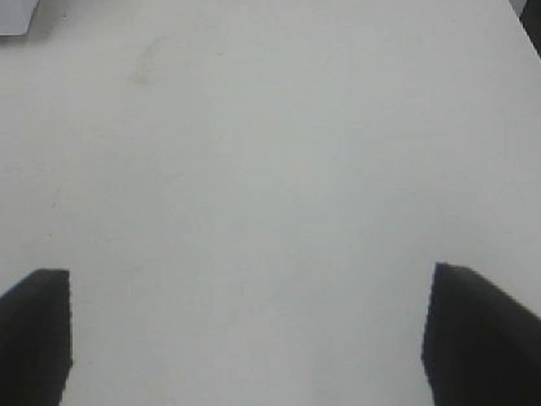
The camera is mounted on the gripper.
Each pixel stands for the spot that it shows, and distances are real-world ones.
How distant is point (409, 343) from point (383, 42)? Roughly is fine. ~10 in
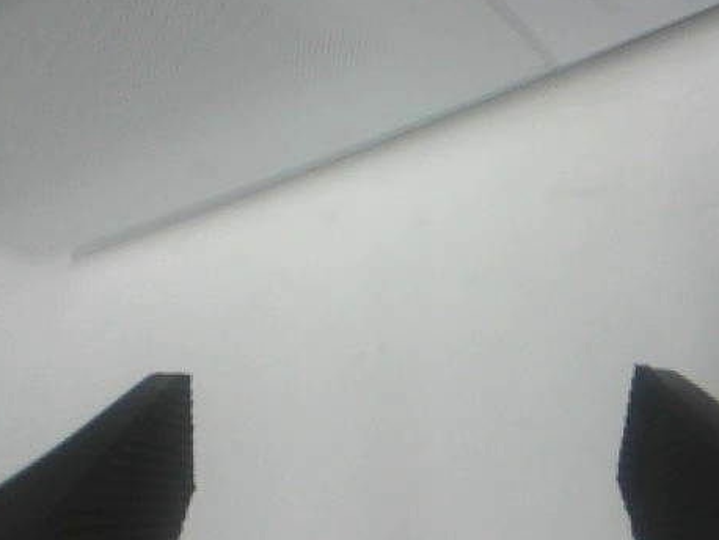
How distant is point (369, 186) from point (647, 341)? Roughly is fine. ~6 in
